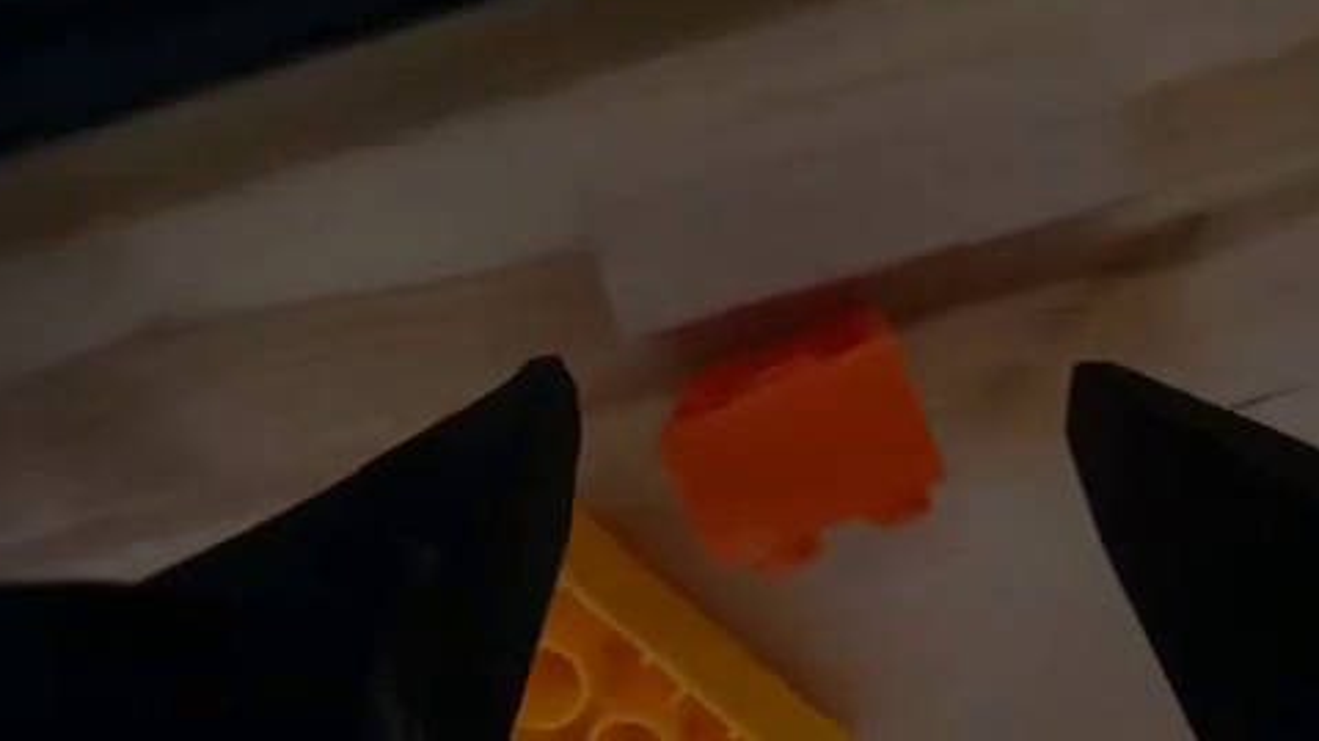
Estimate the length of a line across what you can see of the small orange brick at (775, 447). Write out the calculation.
Actual size ≈ 3.2 cm
Endpoints: (679, 487), (916, 390)
Size in the image = sqrt((916 - 679)^2 + (487 - 390)^2) = 256 px
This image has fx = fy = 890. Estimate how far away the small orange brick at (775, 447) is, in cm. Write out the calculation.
Depth = focal length * actual size / size in the image = 890 * 3.2 / 256 = 11.1 cm
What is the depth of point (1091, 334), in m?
0.137
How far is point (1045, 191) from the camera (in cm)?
12.2
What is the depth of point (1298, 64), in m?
0.132
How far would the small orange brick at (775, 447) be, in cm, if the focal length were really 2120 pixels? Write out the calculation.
Depth = focal length * actual size / size in the image = 2120 * 3.2 / 256 = 26.5 cm
